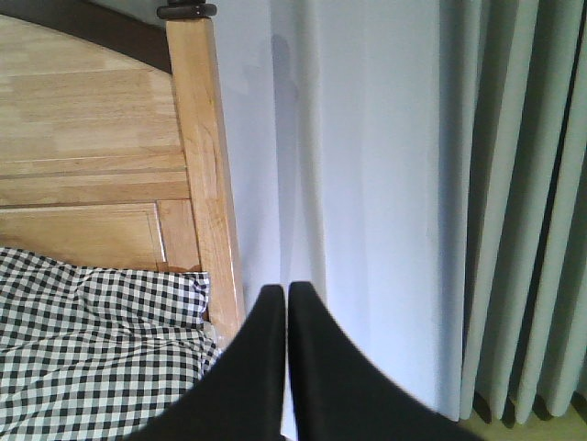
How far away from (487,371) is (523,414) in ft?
0.425

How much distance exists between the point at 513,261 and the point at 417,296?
0.274 metres

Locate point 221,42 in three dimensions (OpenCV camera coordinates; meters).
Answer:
(-0.112, -0.284, 0.822)

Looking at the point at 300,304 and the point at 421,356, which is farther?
the point at 421,356

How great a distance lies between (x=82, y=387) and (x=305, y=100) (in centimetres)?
57.2

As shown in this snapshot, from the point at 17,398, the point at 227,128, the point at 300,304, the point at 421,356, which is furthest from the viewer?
the point at 421,356

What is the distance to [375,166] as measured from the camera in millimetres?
871

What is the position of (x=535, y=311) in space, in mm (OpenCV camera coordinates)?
(568, 252, 1038)

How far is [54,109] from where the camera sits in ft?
2.497

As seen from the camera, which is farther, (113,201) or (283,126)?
(283,126)

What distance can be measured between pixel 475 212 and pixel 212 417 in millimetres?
1016

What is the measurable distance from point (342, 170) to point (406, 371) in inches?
17.82

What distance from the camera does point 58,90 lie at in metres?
0.751

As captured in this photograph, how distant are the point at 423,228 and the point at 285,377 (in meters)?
0.830

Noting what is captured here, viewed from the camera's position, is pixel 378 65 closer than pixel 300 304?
No

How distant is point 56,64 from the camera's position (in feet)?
2.417

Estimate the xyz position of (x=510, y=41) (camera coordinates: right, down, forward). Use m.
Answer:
(0.423, -0.296, 0.856)

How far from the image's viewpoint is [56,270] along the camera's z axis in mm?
824

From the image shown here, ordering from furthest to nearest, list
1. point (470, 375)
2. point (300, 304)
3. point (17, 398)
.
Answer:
point (470, 375), point (17, 398), point (300, 304)

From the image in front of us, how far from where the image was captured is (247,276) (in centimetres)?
94.0

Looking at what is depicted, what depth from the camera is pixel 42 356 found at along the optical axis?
683mm

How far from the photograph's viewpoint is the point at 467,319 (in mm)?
1069

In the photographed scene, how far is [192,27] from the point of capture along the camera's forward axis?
0.685m
